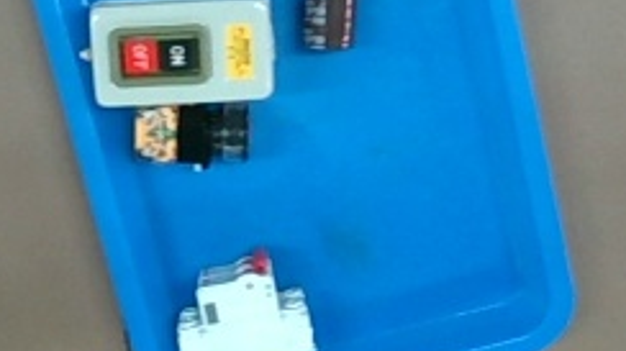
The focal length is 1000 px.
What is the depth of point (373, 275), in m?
0.616
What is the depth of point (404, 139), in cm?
60.2
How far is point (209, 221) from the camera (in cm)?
61.1
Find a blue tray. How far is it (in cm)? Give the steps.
Location: (398, 193)
Edge pixels: (86, 174), (527, 65)
Size in pixels = sqrt((527 - 86)**2 + (174 - 65)**2) = 454 px
Real size ~ 26.0 cm
Depth = focal length * real size / size in pixels = 1000 * 26.0 / 454 = 57.3 cm
